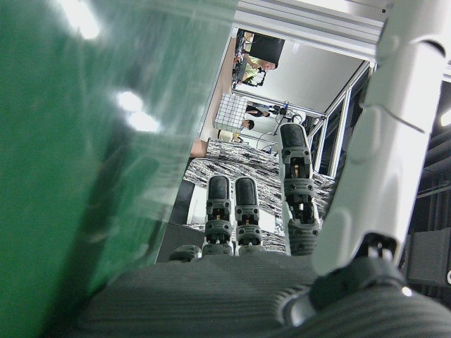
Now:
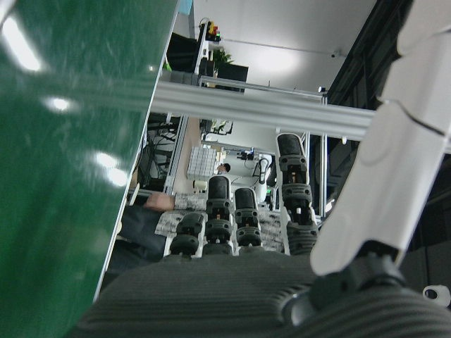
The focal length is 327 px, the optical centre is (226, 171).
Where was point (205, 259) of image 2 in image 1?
on the gripper
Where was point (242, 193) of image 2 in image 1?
moved
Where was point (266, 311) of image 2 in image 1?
on the gripper
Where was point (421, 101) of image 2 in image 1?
moved
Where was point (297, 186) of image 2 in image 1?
moved
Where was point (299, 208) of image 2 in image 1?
moved
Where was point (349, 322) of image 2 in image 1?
on the gripper
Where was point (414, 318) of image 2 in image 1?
on the gripper
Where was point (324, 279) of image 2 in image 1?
on the gripper
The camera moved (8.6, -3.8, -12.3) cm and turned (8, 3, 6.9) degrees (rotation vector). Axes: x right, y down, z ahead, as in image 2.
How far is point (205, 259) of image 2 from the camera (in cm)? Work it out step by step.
Match in image 1: it moves with the camera, so can't triangulate
Depth ≈ 9.9 cm
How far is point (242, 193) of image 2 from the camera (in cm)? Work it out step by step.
Match in image 1: it moved, so can't triangulate
Depth ≈ 24.4 cm
